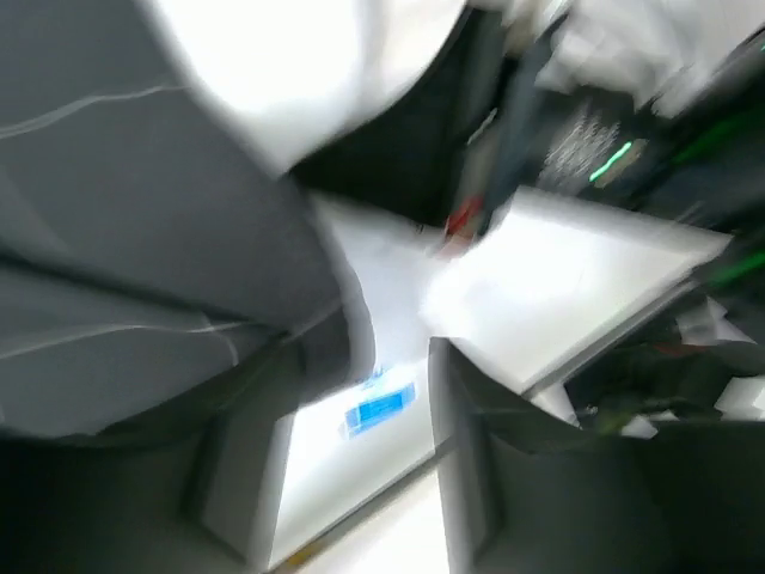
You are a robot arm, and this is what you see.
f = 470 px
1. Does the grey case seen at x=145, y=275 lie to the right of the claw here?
No.
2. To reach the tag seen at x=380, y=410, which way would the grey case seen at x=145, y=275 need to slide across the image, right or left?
right
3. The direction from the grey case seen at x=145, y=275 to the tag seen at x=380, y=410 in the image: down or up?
down
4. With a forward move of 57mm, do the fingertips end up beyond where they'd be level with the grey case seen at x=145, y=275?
No.
